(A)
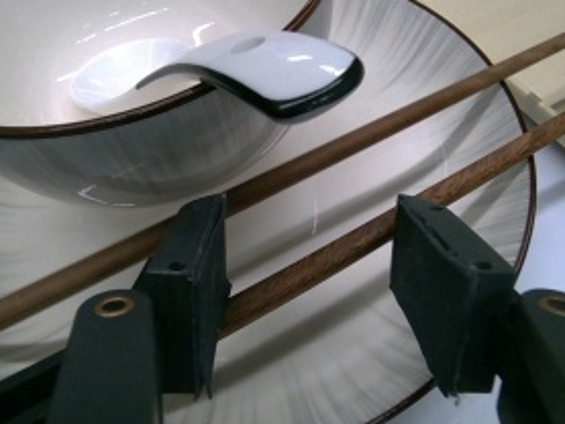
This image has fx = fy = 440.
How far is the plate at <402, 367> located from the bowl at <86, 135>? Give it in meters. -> about 0.087 meters
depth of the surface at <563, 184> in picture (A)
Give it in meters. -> about 0.154 meters
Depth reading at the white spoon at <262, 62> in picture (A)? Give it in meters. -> about 0.070 meters
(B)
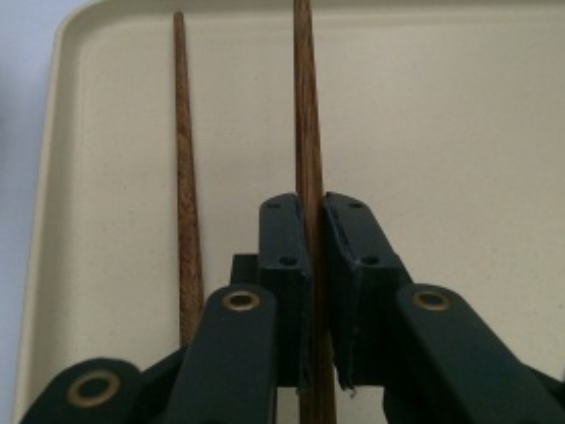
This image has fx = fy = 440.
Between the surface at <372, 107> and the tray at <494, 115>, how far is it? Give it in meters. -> about 0.056 meters
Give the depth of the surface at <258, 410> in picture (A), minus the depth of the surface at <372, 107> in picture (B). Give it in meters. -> -0.083 meters
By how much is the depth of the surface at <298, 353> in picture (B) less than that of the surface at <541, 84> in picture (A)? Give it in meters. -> 0.095 meters
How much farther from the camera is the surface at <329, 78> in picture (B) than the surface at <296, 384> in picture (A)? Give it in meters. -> 0.085 meters
